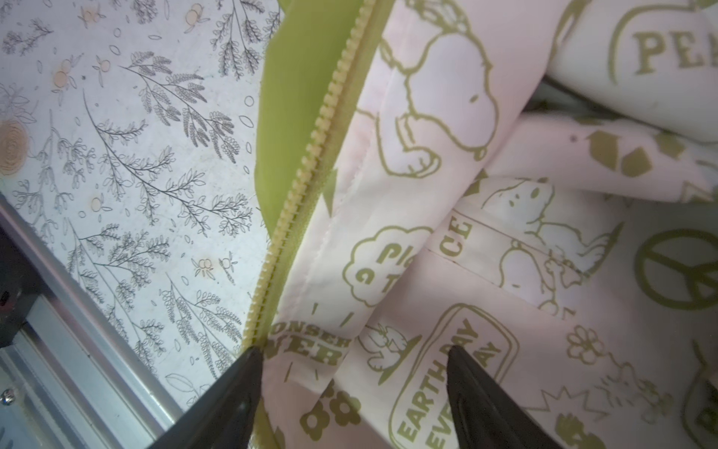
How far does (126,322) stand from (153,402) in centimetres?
5.0

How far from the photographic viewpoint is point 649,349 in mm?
104

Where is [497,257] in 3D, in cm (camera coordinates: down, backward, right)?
(1.6, -11.2, 6.3)

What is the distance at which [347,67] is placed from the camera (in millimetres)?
67

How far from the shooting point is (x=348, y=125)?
69mm

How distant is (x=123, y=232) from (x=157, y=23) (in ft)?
0.426

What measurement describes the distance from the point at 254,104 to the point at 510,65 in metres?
0.130

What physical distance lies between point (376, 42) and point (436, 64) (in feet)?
0.055

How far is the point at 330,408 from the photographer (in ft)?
0.429

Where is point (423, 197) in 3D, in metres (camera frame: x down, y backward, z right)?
(-0.006, -0.078, 0.021)

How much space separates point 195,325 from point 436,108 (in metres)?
0.168

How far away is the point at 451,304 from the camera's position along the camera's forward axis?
118 mm

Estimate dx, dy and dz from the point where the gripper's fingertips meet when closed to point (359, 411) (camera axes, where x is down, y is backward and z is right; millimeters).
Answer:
(41, -33, 3)

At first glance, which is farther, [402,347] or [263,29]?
[263,29]

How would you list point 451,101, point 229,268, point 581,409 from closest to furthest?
point 451,101 → point 581,409 → point 229,268

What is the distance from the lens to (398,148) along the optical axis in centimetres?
7.1

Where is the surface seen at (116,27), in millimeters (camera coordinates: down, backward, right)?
(-123, -172, -163)

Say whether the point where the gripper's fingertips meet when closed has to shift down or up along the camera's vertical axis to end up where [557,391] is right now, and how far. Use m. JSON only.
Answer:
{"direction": "down", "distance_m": 0.020}

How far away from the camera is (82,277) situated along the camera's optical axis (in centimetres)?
17.0

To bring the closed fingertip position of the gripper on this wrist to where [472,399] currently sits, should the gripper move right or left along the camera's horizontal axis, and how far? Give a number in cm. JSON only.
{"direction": "right", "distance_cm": 3.6}

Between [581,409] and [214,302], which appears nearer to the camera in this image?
[581,409]

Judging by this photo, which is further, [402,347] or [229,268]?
[229,268]

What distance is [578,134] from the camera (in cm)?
7.9

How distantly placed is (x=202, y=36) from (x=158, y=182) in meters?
0.090

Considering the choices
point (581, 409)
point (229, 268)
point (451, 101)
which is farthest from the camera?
point (229, 268)

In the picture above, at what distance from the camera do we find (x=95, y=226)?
16.9cm

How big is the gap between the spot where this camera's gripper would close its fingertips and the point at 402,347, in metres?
0.040
